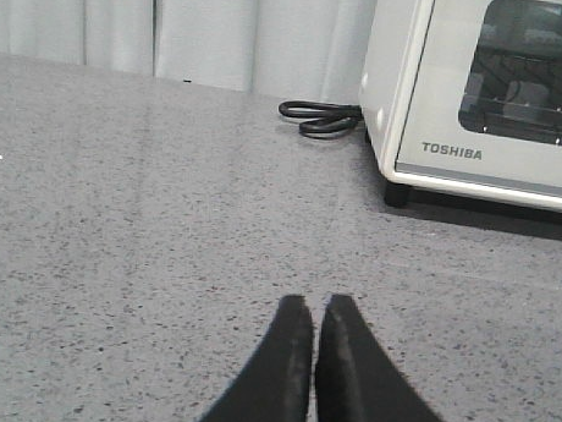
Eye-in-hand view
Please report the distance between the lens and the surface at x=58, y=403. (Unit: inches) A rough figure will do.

9 inches, roughly.

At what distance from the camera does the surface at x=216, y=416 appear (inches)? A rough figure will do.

Its depth is about 3 inches.

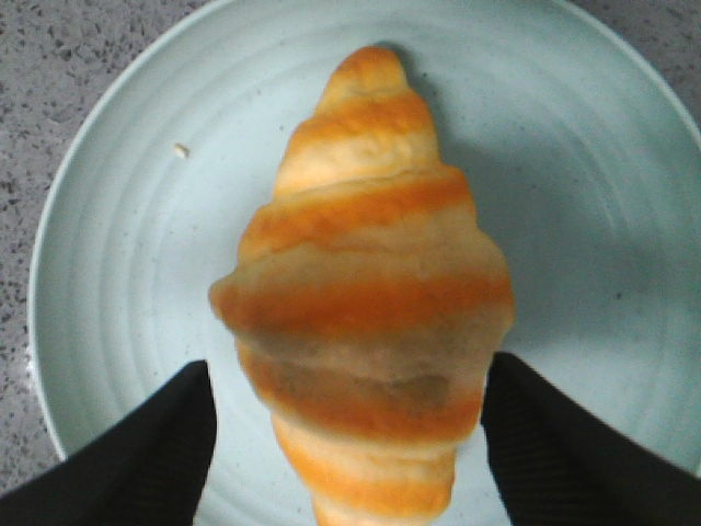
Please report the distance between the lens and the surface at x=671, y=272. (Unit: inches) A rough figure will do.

7 inches, roughly.

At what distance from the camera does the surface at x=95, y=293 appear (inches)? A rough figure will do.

Its depth is about 7 inches.

